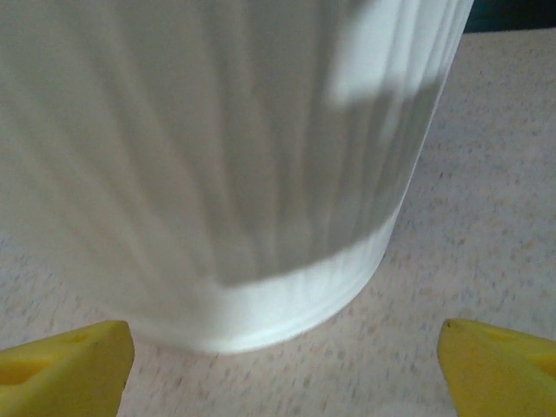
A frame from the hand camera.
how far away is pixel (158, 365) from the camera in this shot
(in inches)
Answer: 7.0 inches
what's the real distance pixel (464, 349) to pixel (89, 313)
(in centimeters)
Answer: 20.1 centimeters
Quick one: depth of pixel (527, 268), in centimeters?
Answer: 19.6 centimeters
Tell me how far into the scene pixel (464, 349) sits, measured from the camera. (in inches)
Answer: 3.2 inches
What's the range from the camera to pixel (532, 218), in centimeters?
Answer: 22.1 centimeters
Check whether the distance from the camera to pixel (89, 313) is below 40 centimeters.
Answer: Yes
